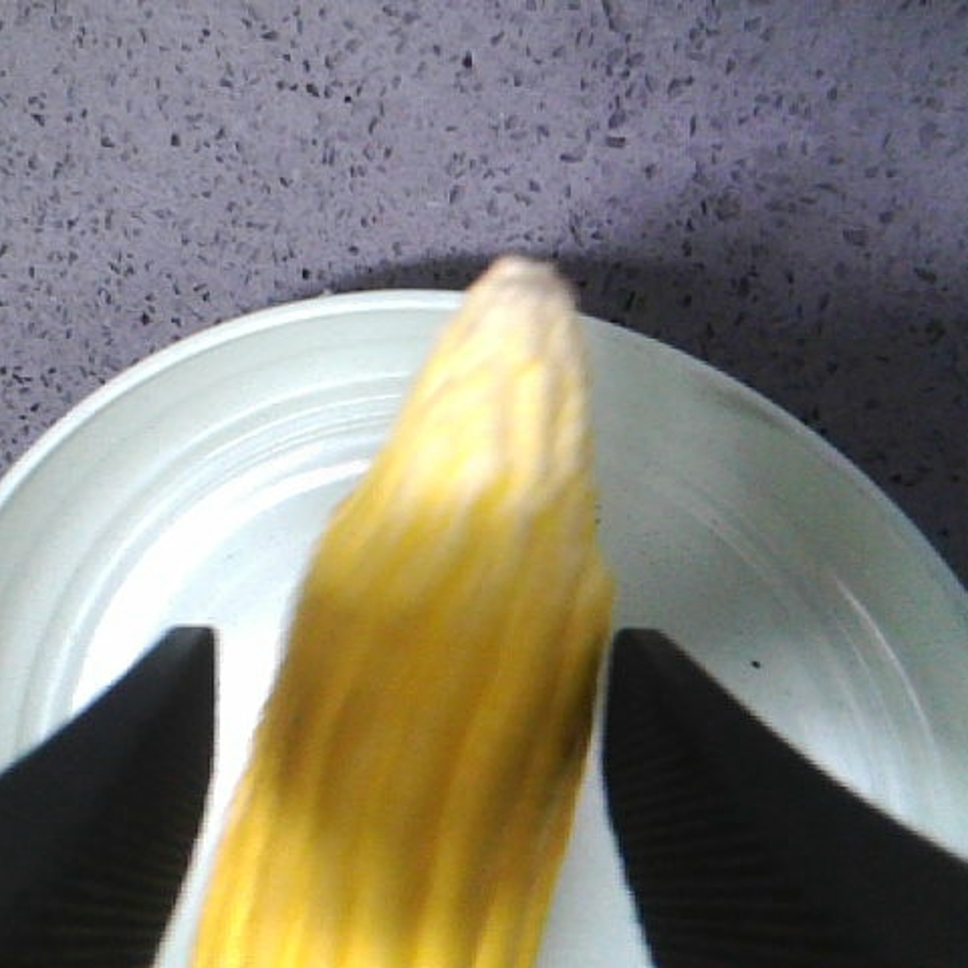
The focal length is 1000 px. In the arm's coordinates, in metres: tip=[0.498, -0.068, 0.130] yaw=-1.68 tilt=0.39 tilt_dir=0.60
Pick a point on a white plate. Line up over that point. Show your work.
White plate: pixel (172, 503)
Where the gripper would land: (419, 703)
Gap right in the picture ≈ -0.066 m
Gap up in the picture ≈ 0.014 m
Picture right, in the arm's axes = (cos(yaw), sin(yaw)) = (cos(-1.68), sin(-1.68)) = (-0.109, -0.994)
Picture up, in the arm's axes = (-sin(yaw), cos(yaw)) = (0.994, -0.109)
Move = gap right × picture right + gap up × picture up = -0.066 × (-0.109, -0.994) + 0.014 × (0.994, -0.109) = (0.021, 0.064) m
Goal = tip + move = (0.498, -0.068) + (0.021, 0.064) = (0.519, -0.004) m
Distance to move = √(0.021² + 0.064²) = 0.067 m
Lined up to begin with (within 0.02 m)? 0.067 ≥ 0.02, so no
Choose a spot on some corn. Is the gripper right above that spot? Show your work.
Corn: pixel (398, 825)
Where the gripper would land: (419, 703)
Gap right in the picture ≈ 0.001 m
Gap up in the picture ≈ -0.010 m
Picture right, in the arm's axes = (cos(yaw), sin(yaw)) = (cos(-1.68), sin(-1.68)) = (-0.109, -0.994)
Picture up, in the arm's axes = (-sin(yaw), cos(yaw)) = (0.994, -0.109)
Move = gap right × picture right + gap up × picture up = 0.001 × (-0.109, -0.994) + (-0.010) × (0.994, -0.109) = (-0.010, 0.000) m
Goal = tip + move = (0.498, -0.068) + (-0.010, 0.000) = (0.488, -0.068) m
Distance to move = √((-0.010)² + 0.000²) = 0.010 m
Lined up (within 0.02 m)? 0.010 < 0.02, so yes
